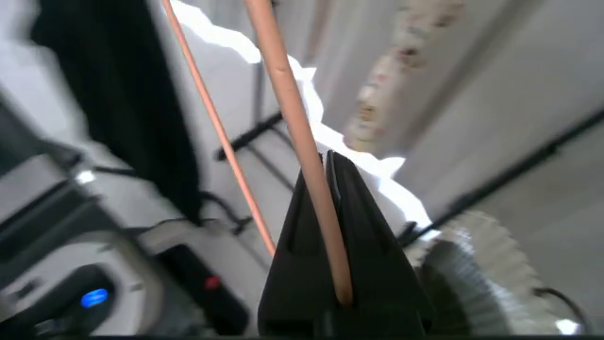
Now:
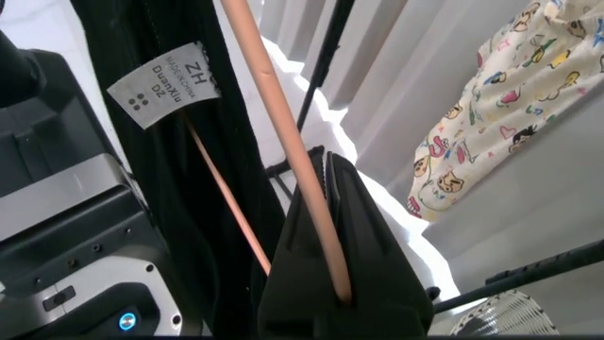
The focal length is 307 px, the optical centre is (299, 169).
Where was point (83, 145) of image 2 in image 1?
[17, 148]
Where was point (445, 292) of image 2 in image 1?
[421, 224]
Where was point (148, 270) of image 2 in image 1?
[107, 250]
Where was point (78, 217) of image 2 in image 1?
[28, 216]
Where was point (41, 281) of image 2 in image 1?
[6, 278]
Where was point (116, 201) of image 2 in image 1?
[60, 199]
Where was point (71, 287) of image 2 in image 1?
[35, 278]
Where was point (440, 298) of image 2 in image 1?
[415, 230]
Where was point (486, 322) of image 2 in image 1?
[453, 243]
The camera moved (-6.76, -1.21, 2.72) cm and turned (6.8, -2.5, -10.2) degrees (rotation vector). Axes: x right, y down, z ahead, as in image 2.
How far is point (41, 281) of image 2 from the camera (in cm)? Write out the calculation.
Same point in image 1: (6, 278)
Lens distortion: too large to triangulate
Depth by eye ≈ 31.7 cm
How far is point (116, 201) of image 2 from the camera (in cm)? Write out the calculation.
Same point in image 1: (60, 199)
Lens distortion: small
Corrected for the turn = (60, 199) rotated by (-6.8, 2.5, 10.2) degrees = (74, 193)
Parallax in x = 74 - 116 = -42 px
Pixels from centre = 74 - 299 = -225 px
Depth = (focal length × move right - pixels from centre × move ahead) / parallax = (307 × (-6.76) - (-225) × 2.72) / (-42) = (-2075.32 - (-612)) / (-42) = -1463.32 / (-42) = 34.8 cm
